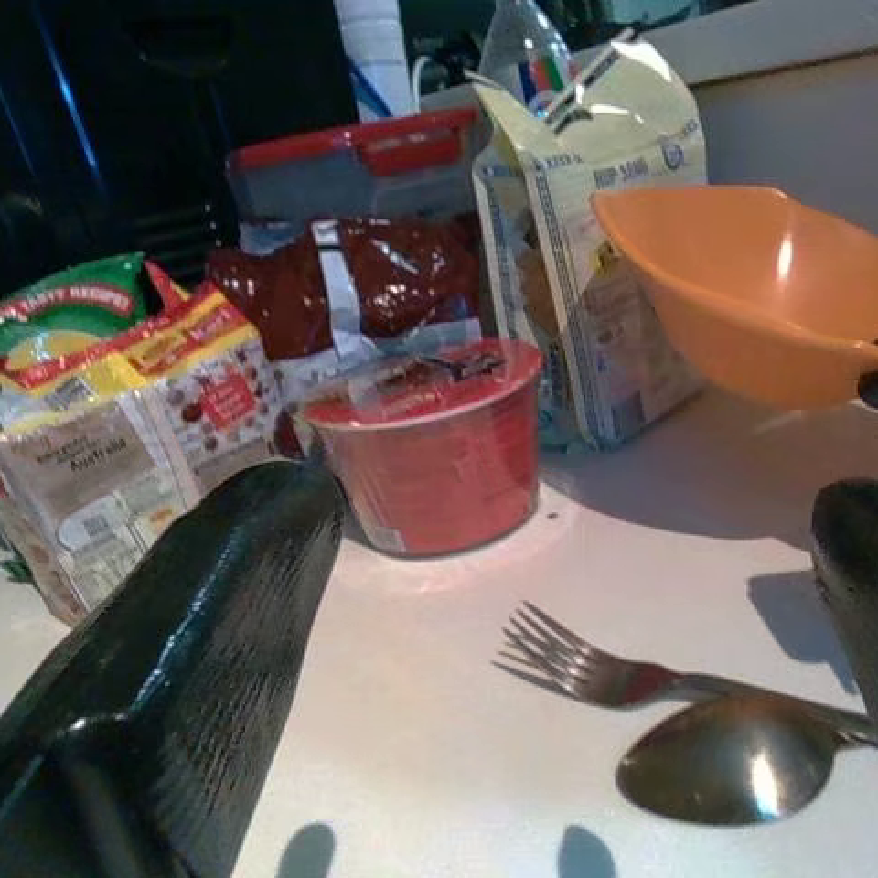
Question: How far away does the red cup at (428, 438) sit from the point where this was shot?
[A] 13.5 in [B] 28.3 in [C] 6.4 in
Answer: [A]

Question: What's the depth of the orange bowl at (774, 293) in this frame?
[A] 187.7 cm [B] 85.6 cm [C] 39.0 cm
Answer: [C]

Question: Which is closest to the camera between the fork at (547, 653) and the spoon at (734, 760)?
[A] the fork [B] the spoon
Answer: [B]

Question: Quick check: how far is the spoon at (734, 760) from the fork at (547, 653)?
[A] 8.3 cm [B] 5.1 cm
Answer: [A]

